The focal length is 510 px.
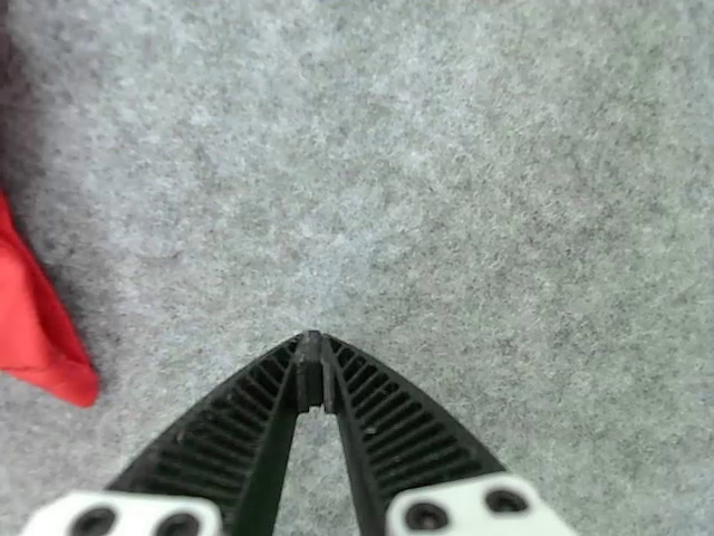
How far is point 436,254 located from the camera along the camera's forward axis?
0.448 feet

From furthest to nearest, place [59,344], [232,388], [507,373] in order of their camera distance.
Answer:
[507,373] → [59,344] → [232,388]

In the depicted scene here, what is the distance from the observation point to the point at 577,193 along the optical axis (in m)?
0.137

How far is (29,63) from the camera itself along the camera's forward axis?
0.397 feet

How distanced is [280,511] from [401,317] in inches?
2.65

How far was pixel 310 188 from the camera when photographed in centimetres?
13.1

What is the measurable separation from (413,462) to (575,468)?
9.3 centimetres

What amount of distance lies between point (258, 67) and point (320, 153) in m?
0.025

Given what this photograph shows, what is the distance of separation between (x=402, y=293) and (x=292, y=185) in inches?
1.61

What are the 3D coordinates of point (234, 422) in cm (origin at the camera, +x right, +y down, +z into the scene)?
(-2.1, 2.9, 9.4)

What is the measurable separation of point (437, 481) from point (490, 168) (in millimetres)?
83

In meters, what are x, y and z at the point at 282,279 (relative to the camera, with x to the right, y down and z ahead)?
(-0.017, 0.004, 0.135)

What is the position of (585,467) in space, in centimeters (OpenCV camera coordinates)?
(7.1, 6.0, 15.3)

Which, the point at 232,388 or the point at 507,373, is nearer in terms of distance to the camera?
the point at 232,388

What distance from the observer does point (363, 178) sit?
0.132 metres

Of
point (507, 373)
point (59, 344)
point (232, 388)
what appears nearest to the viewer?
point (232, 388)

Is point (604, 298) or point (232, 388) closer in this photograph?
point (232, 388)

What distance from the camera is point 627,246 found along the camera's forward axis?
0.461ft

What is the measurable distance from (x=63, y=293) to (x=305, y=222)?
0.213ft

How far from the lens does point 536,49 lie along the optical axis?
0.129 m

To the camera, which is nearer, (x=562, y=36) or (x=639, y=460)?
(x=562, y=36)

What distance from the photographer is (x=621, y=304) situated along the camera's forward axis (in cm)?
14.4

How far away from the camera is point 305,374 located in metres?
0.115
